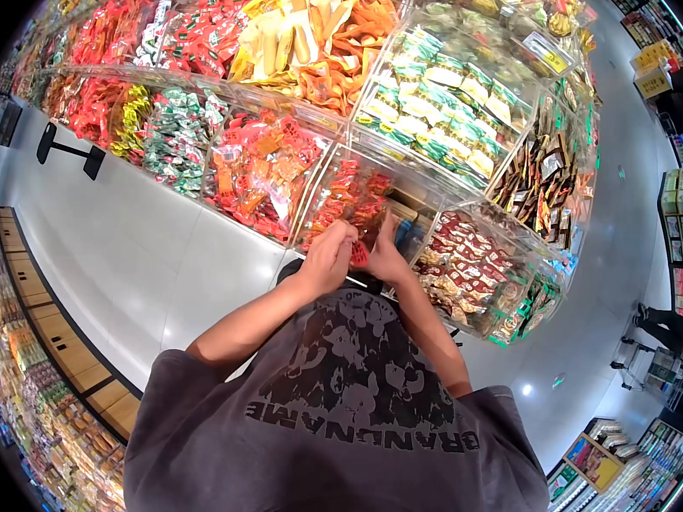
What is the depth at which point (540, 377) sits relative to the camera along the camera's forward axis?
1639mm

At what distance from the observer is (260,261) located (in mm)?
1509

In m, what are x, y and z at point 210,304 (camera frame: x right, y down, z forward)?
(-0.803, 0.295, 1.449)

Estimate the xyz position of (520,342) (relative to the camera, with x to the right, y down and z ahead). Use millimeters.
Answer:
(1392, 686, 1631)

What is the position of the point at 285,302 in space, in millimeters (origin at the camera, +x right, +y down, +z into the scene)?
(-89, 73, 403)

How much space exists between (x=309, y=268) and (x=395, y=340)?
169mm

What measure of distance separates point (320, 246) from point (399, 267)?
158mm

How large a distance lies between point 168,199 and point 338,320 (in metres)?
1.605

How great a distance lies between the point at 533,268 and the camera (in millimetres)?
504

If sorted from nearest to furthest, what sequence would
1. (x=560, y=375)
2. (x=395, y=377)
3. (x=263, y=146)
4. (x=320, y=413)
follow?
(x=320, y=413)
(x=395, y=377)
(x=263, y=146)
(x=560, y=375)

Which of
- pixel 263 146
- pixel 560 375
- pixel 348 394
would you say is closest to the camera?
pixel 348 394

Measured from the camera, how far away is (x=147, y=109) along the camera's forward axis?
53.7 cm

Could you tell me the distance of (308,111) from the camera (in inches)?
14.99

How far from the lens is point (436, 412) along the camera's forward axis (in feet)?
0.736

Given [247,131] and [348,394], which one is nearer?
[348,394]

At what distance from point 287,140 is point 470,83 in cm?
33.8

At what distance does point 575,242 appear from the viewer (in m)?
0.577

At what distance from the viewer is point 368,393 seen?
10.02 inches

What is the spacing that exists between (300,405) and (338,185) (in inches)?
16.05

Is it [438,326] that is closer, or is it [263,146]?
[438,326]

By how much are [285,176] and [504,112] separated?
0.408m

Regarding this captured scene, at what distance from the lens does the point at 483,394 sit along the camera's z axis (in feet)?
0.961
